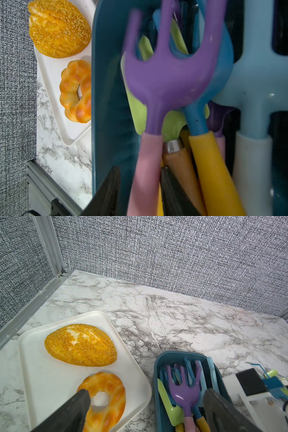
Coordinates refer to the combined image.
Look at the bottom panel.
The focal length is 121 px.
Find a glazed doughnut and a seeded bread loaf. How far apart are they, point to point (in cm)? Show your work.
Glazed doughnut: pixel (106, 399), depth ≈ 26.0 cm
Seeded bread loaf: pixel (79, 345), depth ≈ 26.7 cm
Difference in the image plane ≈ 12.3 cm
Depth difference = 26.7 − 26.0 = 0.7 cm
Straight-line distance = √(difference in the image plane² + depth difference²) = √(12.3² + 0.7²) = 12.3 cm
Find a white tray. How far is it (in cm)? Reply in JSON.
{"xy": [42, 380], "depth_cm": 25.8}
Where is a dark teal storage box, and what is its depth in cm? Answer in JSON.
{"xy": [176, 354], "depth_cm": 29.9}
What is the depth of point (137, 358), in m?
0.337
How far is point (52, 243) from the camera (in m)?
0.461
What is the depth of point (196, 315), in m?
0.505
